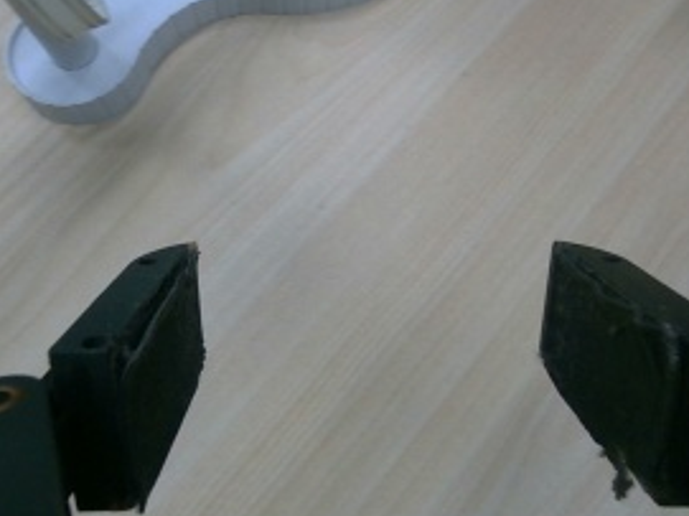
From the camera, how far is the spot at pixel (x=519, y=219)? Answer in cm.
23.3 cm.
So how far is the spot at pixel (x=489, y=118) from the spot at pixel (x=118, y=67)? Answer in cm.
16.1 cm.
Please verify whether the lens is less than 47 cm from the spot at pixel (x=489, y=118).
Yes.
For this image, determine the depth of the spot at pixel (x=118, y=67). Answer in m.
0.227 m.
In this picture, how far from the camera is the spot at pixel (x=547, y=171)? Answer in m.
0.239 m.
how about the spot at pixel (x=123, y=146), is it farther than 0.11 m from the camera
Yes.
